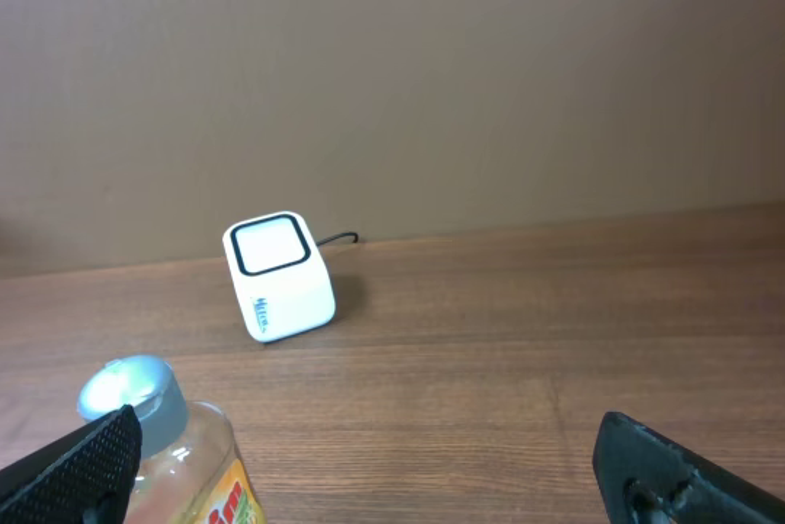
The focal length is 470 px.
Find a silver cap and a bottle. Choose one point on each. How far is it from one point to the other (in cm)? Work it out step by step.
Silver cap: at (134, 380), depth ≈ 16.0 cm
Bottle: at (192, 489), depth ≈ 16.9 cm
Offset in the image plane ≈ 4.5 cm
Depth offset = 16.9 - 16.0 = 0.9 cm
Distance = √(offset in the image plane² + depth offset²) = √(4.5² + 0.9²) = 4.6 cm
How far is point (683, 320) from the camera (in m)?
0.392
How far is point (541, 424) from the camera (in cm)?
31.9
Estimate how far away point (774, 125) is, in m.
0.515
